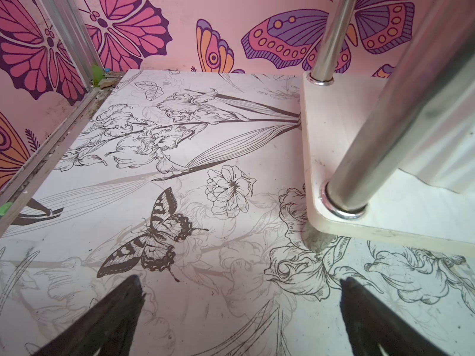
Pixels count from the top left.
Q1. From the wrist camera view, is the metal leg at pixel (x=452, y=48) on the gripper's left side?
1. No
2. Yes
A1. 1

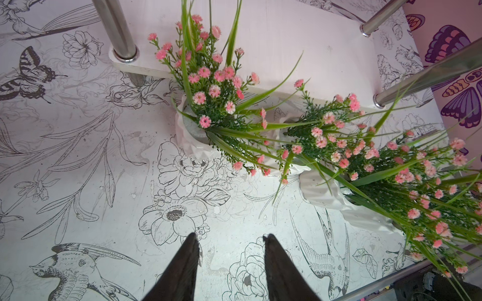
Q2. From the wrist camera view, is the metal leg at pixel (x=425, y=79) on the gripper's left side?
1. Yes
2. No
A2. 2

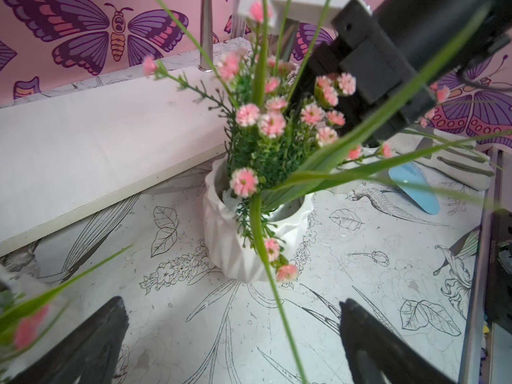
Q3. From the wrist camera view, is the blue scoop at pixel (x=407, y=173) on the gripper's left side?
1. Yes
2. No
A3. 2

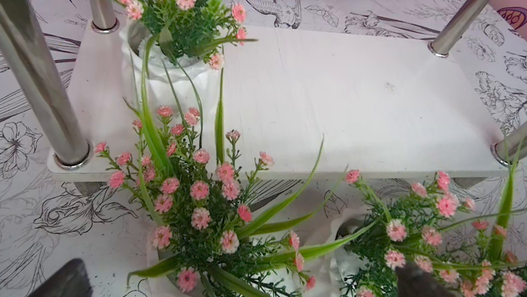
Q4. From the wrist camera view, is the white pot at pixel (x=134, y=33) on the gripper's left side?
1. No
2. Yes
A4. 2

